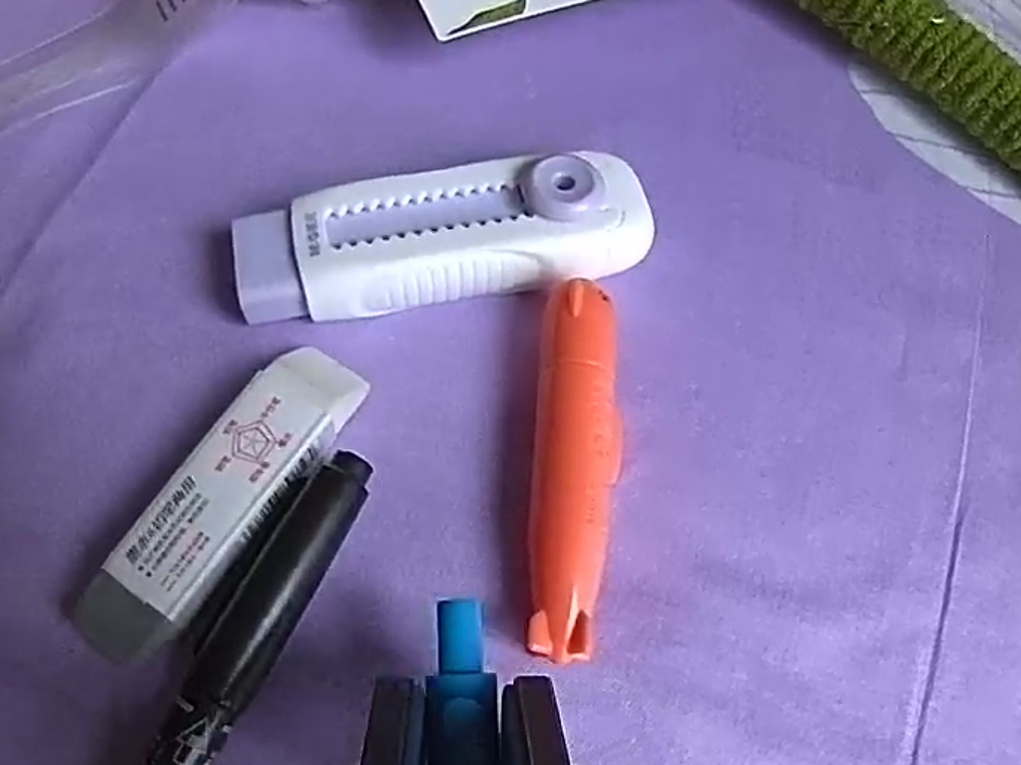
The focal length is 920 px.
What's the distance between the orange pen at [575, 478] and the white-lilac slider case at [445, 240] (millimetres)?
50 millimetres
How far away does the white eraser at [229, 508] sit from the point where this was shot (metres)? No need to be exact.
0.15 metres
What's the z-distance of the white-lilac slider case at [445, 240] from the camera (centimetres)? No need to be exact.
16 centimetres
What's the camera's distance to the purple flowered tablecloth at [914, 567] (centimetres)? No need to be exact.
15 centimetres
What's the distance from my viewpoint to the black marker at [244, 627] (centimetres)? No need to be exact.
14 centimetres
